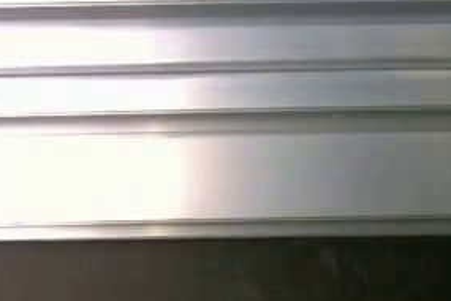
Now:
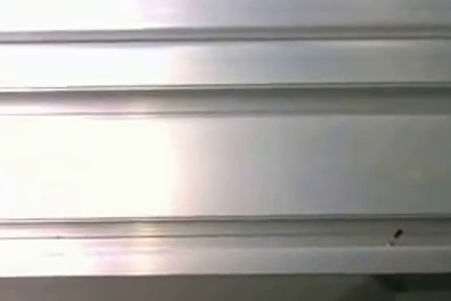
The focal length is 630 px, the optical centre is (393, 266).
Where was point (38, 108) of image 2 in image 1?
[192, 128]
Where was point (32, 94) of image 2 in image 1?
[187, 116]
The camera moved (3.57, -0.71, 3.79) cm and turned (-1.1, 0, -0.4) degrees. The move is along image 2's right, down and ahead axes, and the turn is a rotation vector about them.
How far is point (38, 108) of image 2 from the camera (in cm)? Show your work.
Same point in image 1: (192, 128)
Lens distortion: too large to triangulate
Depth by eye ≈ 19.1 cm
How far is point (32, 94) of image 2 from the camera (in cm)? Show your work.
Same point in image 1: (187, 116)
Lens distortion: too large to triangulate
Depth by eye ≈ 19.0 cm
